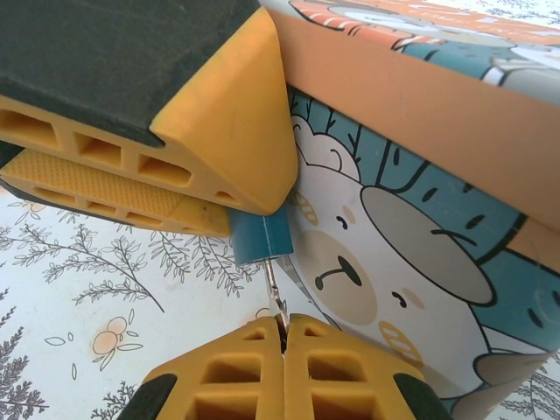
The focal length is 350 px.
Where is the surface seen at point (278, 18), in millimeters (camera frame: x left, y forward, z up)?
(0, 70, 39)

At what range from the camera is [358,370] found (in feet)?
0.227

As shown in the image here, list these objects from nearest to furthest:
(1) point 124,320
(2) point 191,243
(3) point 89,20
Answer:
(3) point 89,20 < (1) point 124,320 < (2) point 191,243

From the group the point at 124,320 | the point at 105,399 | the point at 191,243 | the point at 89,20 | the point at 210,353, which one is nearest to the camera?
the point at 89,20

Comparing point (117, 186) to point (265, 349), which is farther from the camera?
point (117, 186)

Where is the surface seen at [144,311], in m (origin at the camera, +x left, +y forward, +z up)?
(0.060, 0.150, -0.045)

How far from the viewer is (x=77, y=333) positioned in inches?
5.72

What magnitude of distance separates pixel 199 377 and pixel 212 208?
0.053 metres

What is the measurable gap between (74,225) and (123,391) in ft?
0.326

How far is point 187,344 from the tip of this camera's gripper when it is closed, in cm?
6.3

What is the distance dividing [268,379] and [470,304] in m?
0.039

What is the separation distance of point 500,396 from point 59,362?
15.2 centimetres

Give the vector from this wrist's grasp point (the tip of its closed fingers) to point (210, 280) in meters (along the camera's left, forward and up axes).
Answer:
(0.033, 0.065, 0.001)

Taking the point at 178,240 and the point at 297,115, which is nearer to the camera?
the point at 297,115

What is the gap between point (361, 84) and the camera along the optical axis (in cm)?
6.1

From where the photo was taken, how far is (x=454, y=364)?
0.227ft

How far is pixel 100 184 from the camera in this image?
0.093 m

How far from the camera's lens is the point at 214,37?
0.058m

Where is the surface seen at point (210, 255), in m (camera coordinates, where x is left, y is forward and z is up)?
(0.034, 0.167, -0.023)

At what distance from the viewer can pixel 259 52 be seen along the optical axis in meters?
0.063

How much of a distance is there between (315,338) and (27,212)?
0.643 ft

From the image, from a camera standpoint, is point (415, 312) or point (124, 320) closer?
point (415, 312)

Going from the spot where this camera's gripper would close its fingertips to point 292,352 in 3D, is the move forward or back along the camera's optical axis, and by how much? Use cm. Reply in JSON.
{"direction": "back", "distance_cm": 2.2}

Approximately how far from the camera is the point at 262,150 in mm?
72

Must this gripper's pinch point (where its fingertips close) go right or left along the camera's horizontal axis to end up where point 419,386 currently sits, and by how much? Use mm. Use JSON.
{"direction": "right", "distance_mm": 24}

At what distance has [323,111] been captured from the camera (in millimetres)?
73

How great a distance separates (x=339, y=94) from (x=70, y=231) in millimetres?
175
